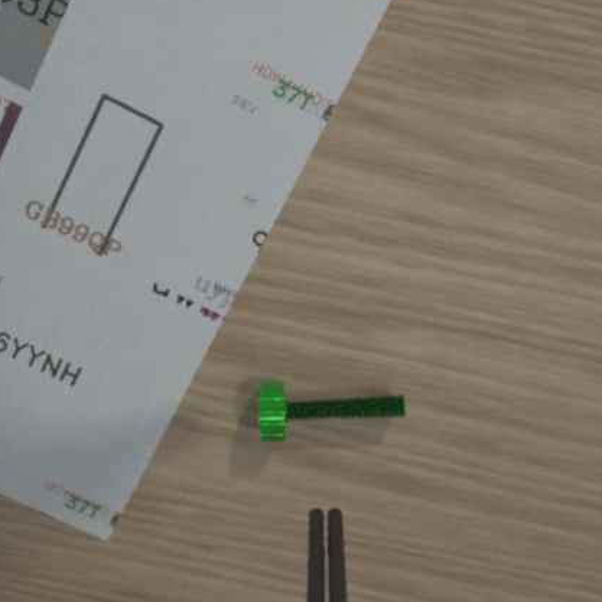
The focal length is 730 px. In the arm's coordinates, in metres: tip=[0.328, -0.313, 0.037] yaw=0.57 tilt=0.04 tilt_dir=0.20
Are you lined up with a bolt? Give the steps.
Bolt: at (282, 410)
Going straight down, the gripper lands at: (315, 386)
Offset right in the image ≈ -0.011 m
Offset up in the image ≈ 0.000 m
Image right, in the arm's axes = (cos(yaw), sin(yaw)) = (cos(0.57), sin(0.57)) = (0.842, 0.540)
Image up, in the arm's axes = (-sin(yaw), cos(yaw)) = (-0.540, 0.842)
Move = offset right × image right + offset up × image up = -0.011 × (0.842, 0.540) + 0.000 × (-0.540, 0.842) = (-0.009, -0.006) m
Target = tip + move = (0.328, -0.313) + (-0.009, -0.006) = (0.319, -0.319) m
Length of the move = √((-0.009)² + (-0.006)²) = 0.011 m
Lined up (within 0.02 m)? 0.011 < 0.02, so yes
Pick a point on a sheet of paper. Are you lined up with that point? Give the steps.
Sheet of paper: at (59, 124)
Going straight down, the gripper lands at: (315, 386)
Offset right in the image ≈ -0.080 m
Offset up in the image ≈ 0.090 m
Image right, in the arm's axes = (cos(yaw), sin(yaw)) = (cos(0.57), sin(0.57)) = (0.842, 0.540)
Image up, in the arm's axes = (-sin(yaw), cos(yaw)) = (-0.540, 0.842)
Move = offset right × image right + offset up × image up = -0.080 × (0.842, 0.540) + 0.090 × (-0.540, 0.842) = (-0.116, 0.033) m
Target = tip + move = (0.328, -0.313) + (-0.116, 0.033) = (0.212, -0.280) m
Length of the move = √((-0.116)² + 0.033²) = 0.121 m
Lined up (within 0.02 m)? 0.121 ≥ 0.02, so no
